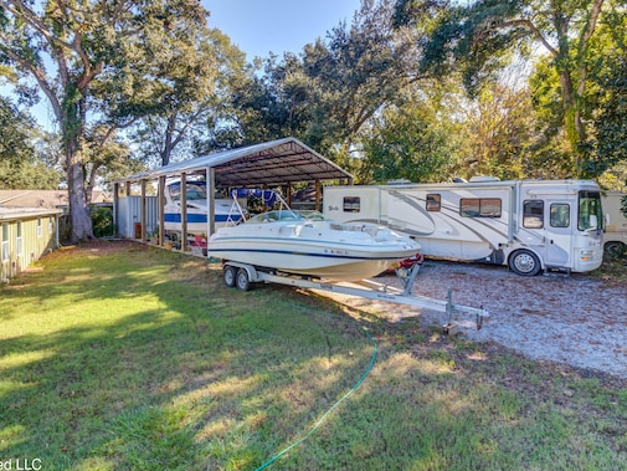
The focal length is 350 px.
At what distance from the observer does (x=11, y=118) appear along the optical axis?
49.0 feet

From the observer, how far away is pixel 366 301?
21.1ft

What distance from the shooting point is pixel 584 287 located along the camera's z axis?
7035 millimetres

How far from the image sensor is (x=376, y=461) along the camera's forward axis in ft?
7.84

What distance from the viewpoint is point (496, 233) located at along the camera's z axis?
27.7ft

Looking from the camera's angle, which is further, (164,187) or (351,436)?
(164,187)

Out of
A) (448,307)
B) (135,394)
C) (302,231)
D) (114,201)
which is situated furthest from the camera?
(114,201)

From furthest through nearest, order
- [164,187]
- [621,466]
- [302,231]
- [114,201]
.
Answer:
[114,201] > [164,187] > [302,231] > [621,466]

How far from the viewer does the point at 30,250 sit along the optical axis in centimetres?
1062

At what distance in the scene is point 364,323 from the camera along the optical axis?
5.20m

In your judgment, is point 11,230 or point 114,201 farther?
point 114,201

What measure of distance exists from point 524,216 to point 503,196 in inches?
26.1

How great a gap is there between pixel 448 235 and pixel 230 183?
10.1m

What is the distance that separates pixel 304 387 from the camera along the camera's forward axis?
335 centimetres

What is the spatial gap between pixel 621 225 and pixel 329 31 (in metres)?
13.2

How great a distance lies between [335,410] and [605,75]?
10.3 meters

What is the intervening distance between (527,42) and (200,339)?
13.3m

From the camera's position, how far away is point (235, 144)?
20.9 m

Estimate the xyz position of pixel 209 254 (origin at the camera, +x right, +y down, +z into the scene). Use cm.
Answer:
(-221, 39, 769)

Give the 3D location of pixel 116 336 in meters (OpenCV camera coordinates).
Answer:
(-2.51, 1.28, 4.70)

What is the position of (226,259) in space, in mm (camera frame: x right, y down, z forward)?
(-1715, 458, 7149)

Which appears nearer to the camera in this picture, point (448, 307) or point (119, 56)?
point (448, 307)

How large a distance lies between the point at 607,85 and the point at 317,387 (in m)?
10.0
